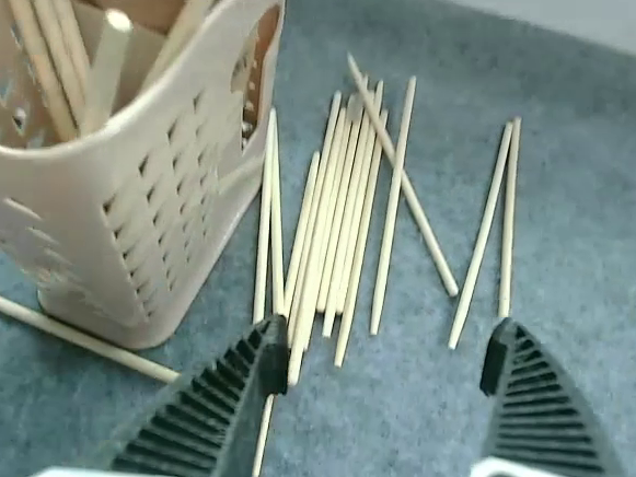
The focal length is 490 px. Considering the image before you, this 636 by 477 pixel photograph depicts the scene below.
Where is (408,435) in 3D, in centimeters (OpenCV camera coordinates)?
(4.4, 9.6, 24.1)

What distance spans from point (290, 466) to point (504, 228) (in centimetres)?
18.9

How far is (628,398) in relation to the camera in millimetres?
268

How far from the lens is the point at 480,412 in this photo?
0.825 ft

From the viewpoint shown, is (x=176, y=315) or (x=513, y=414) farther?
(x=176, y=315)

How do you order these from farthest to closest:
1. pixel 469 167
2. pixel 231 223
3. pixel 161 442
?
1. pixel 469 167
2. pixel 231 223
3. pixel 161 442

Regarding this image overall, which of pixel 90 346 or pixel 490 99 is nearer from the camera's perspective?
pixel 90 346

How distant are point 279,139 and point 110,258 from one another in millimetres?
179

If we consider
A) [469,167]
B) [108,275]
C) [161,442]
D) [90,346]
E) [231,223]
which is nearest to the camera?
[161,442]

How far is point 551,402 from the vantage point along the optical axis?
93mm

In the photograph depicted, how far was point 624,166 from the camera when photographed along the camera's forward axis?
0.356 metres

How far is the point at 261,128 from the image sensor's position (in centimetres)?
26.0

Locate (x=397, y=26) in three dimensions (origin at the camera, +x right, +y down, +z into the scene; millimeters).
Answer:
(65, -172, 398)

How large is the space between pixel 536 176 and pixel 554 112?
0.072 meters

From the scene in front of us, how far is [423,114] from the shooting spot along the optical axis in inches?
13.80

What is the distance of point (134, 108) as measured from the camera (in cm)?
12.9

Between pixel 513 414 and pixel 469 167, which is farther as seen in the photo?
pixel 469 167

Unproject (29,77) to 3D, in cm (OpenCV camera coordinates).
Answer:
(-11.2, -6.3, 19.3)

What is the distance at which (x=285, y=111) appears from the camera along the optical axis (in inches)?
13.07

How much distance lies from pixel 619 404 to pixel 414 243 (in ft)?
0.455

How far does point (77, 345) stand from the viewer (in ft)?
0.775

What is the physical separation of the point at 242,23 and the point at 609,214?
0.279m
